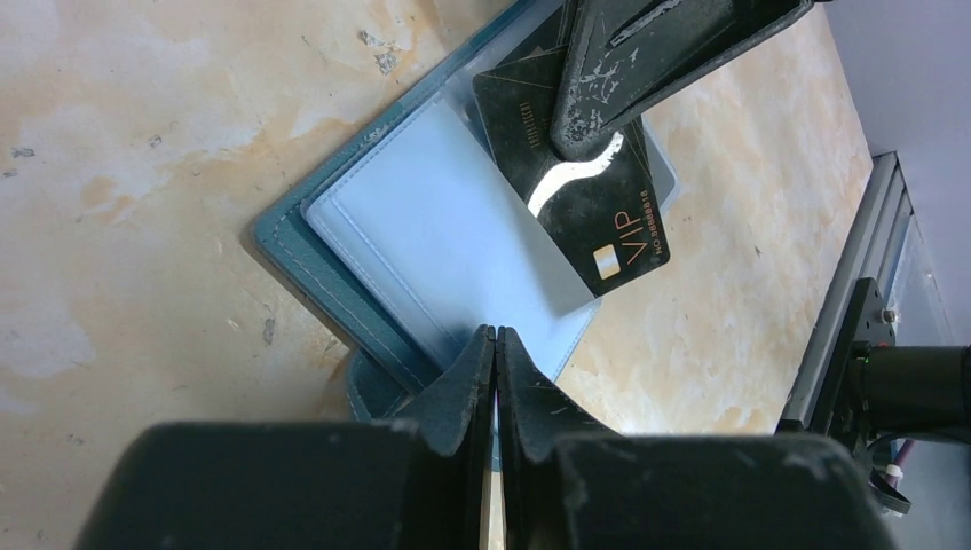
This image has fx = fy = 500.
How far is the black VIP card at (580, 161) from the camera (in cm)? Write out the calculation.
Real size ≈ 4.7 cm
Edge pixels: (527, 202), (633, 122)
Apparent size = sqrt((633 - 527)^2 + (202 - 122)^2) = 133 px
Depth = focal length * real size / apparent size = 500 * 4.7 / 133 = 17.7 cm
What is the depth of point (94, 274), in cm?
10.1
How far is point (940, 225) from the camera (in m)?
0.540
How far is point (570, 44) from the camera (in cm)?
14.9
